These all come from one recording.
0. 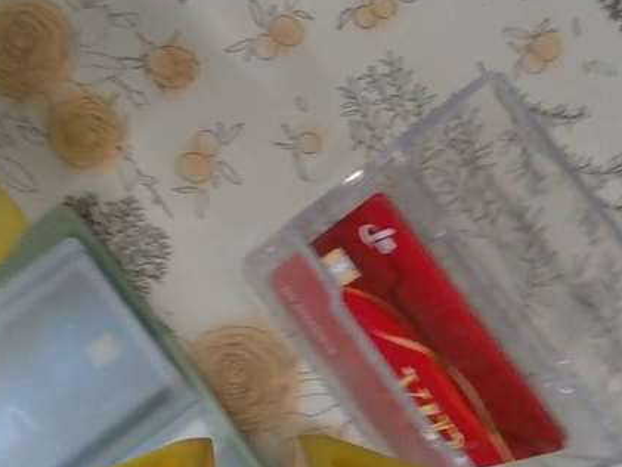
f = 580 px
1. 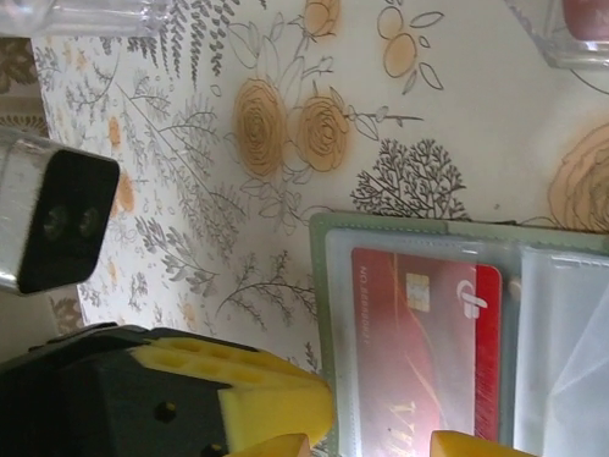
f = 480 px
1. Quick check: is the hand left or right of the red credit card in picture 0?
Left.
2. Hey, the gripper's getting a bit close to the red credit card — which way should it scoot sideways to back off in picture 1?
Left.
